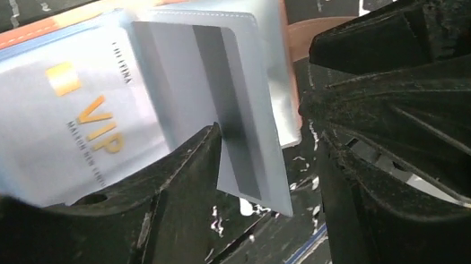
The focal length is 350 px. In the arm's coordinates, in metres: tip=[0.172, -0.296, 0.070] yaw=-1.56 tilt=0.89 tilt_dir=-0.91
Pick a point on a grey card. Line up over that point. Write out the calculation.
Grey card: at (220, 107)
Where the gripper would land: (194, 99)
Error right in the picture ≈ -0.017 m (measured parallel to the ground, though from here the point appears right of the landing spot)
Error up in the picture ≈ 0.015 m (measured parallel to the ground, though from here the point appears below the landing spot)
Picture right, in the arm's axes = (cos(yaw), sin(yaw)) = (cos(-1.56), sin(-1.56)) = (0.011, -1.000)
Picture up, in the arm's axes = (-sin(yaw), cos(yaw)) = (1.000, 0.011)
Move = error right × picture right + error up × picture up = -0.017 × (0.011, -1.000) + 0.015 × (1.000, 0.011) = (0.015, 0.017) m
Goal = tip + move = (0.172, -0.296) + (0.015, 0.017) = (0.187, -0.279) m
Distance to move = √(0.015² + 0.017²) = 0.023 m
Lined up already (within 0.02 m)? 0.023 ≥ 0.02, so no
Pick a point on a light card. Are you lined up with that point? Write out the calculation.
Light card: at (73, 117)
Where the gripper would land: (194, 99)
Error right in the picture ≈ -0.062 m
Error up in the picture ≈ 0.015 m (measured parallel to the ground, though from here the point appears below the landing spot)
Picture right, in the arm's axes = (cos(yaw), sin(yaw)) = (cos(-1.56), sin(-1.56)) = (0.011, -1.000)
Picture up, in the arm's axes = (-sin(yaw), cos(yaw)) = (1.000, 0.011)
Move = error right × picture right + error up × picture up = -0.062 × (0.011, -1.000) + 0.015 × (1.000, 0.011) = (0.014, 0.062) m
Goal = tip + move = (0.172, -0.296) + (0.014, 0.062) = (0.186, -0.234) m
Distance to move = √(0.014² + 0.062²) = 0.064 m
Lined up (within 0.02 m)? 0.064 ≥ 0.02, so no
